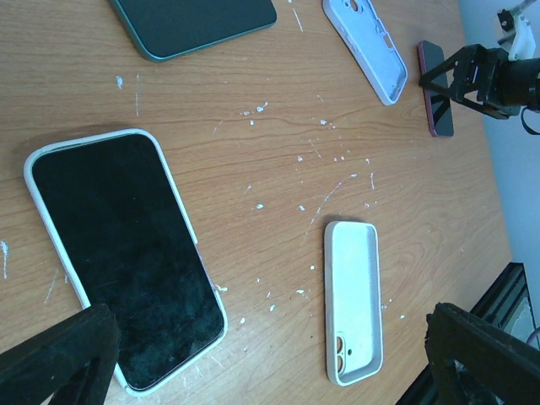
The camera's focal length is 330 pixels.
I'm trying to figure out where the phone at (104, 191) is compared to the tips of the gripper fingers. Can you give me x, y, z in cm? The axes follow the camera: x right, y up, z forward. -> [-9.5, 4.1, 9.5]
